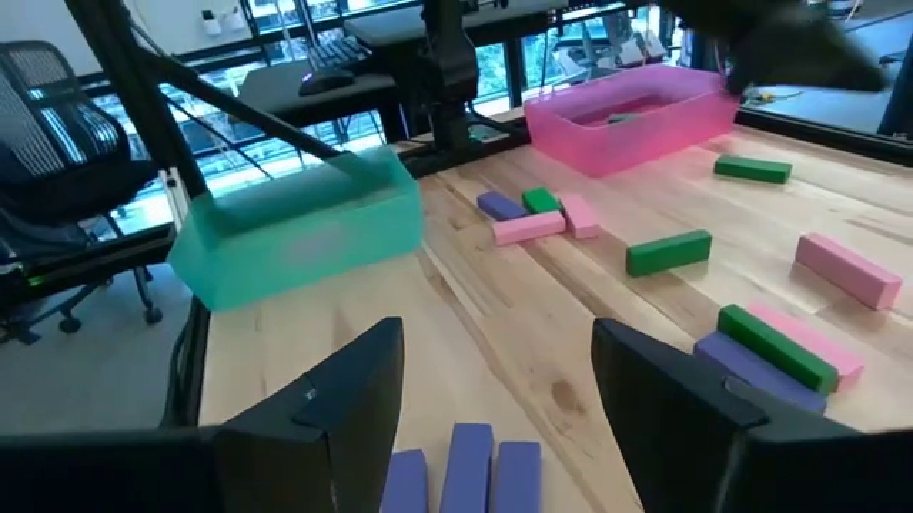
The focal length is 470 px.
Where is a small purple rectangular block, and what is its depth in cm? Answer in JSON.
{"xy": [718, 349], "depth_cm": 30.9}
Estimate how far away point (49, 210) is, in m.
1.960
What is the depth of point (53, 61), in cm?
208.2
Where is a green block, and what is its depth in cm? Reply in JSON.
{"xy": [739, 325], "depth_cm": 31.3}
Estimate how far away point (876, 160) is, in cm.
51.4
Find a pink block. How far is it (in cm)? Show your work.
Location: (866, 282)
Opposite edges: (839, 285), (856, 254)
Apparent size = √((856 - 839)² + (285 - 254)²) = 35 px
Actual size ≈ 2.6 cm
Depth = focal length · actual size / apparent size = 470 · 2.6 / 35 = 34.9 cm
